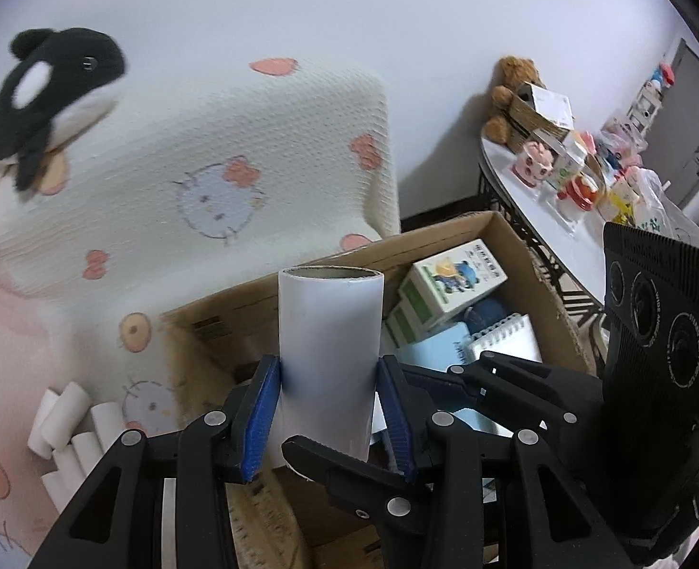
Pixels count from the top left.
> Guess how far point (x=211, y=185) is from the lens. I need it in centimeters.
Somewhere near 30.5 cm.
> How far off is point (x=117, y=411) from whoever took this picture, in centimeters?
Maybe 27.6 cm.
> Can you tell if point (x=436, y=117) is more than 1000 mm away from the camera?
nope
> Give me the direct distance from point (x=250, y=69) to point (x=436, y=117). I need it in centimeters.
Approximately 46.9 cm.
